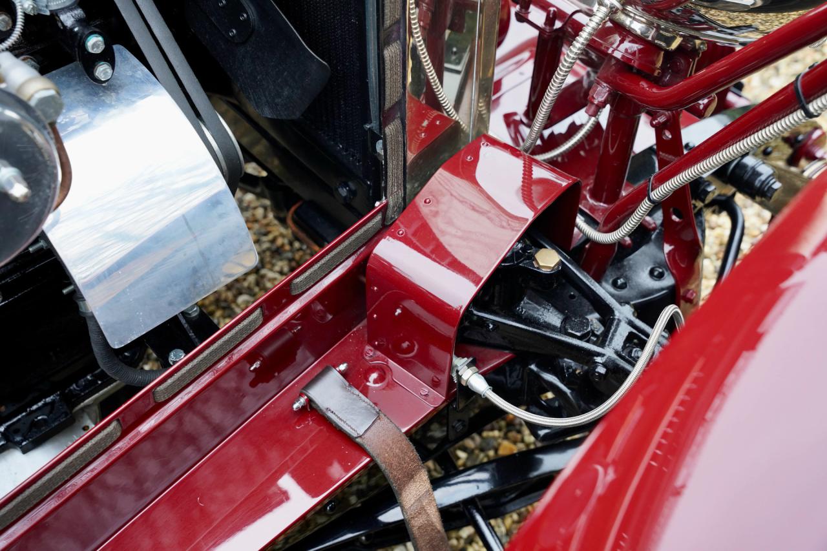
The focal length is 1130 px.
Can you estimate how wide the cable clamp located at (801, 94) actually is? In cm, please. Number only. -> 0.6
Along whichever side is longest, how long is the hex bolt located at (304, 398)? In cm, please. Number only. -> 6.2
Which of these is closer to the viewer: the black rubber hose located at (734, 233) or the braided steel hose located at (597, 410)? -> braided steel hose
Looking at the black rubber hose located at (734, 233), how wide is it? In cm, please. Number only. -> 1.4
